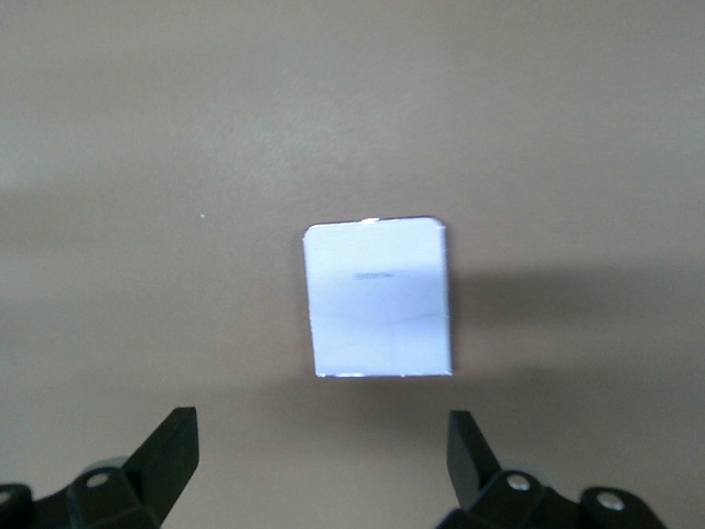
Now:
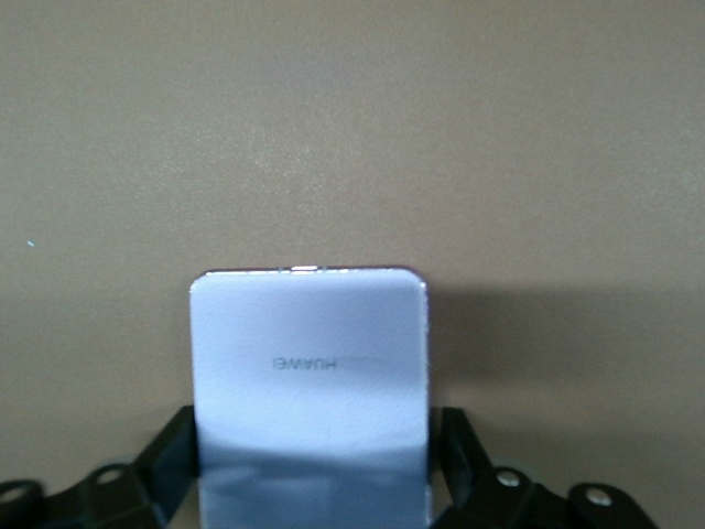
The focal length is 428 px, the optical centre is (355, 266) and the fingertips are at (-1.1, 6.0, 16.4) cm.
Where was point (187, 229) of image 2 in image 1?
[297, 201]
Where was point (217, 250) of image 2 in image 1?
[316, 213]
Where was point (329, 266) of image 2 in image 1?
[385, 218]
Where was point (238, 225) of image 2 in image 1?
[327, 196]
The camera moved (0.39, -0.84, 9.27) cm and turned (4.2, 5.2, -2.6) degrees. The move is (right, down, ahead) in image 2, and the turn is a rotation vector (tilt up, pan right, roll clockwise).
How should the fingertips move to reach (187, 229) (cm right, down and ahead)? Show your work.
Match in image 1: (297, 201)
Lens distortion: small
Without the rotation = (297, 201) rotated by (-4.2, -5.2, 2.6) degrees = (260, 229)
Shift in x = 260 − 187 = 73 px
Pixels from centre = 260 − 355 = -95 px
Depth = (focal length × move right − pixels from centre × move ahead) / shift = (428 × 0.39 − (-95) × 9.27) / 73 = (166.92 − (-880.65)) / 73 = 1047.57 / 73 = 14.4 cm
Right of the camera = (x − centre x) × depth / focal length = (187 − 355) × 14.4 / 428 = -5.7 cm
Down from the camera = (y − centre y) × depth / focal length = (229 − 266) × 14.4 / 428 = -1.2 cm
Offset = (right, down, depth) − fingertips = (-5.7, -1.2, 14.4) − (-1.1, 6.0, 16.4) = (-4.6, -7.2, -2.0) cm
Between the fingers? no
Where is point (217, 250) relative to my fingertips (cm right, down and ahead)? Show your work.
Match in image 1: (316, 213)
Lens distortion: small
Without the rotation = (316, 213) rotated by (-4.2, -5.2, 2.6) degrees = (279, 242)
Shift in x = 279 − 217 = 62 px
Pixels from centre = 279 − 355 = -76 px
Depth = (focal length × move right − pixels from centre × move ahead) / shift = (428 × 0.39 − (-76) × 9.27) / 62 = (166.92 − (-704.52)) / 62 = 871.44 / 62 = 14.1 cm
Right of the camera = (x − centre x) × depth / focal length = (217 − 355) × 14.1 / 428 = -4.5 cm
Down from the camera = (y − centre y) × depth / focal length = (250 − 266) × 14.1 / 428 = -0.5 cm
Offset = (right, down, depth) − fingertips = (-4.5, -0.5, 14.1) − (-1.1, 6.0, 16.4) = (-3.4, -6.5, -2.3) cm
Between the fingers? no
